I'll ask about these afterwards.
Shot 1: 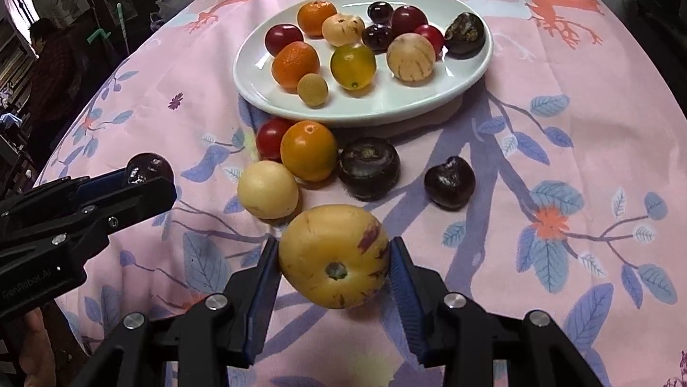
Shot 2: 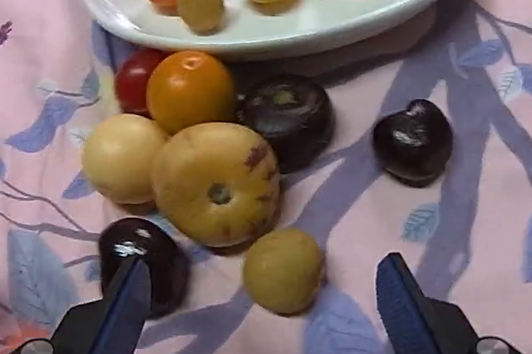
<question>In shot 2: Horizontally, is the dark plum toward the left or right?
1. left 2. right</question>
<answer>1.</answer>
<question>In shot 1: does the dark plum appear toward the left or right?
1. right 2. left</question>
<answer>1.</answer>
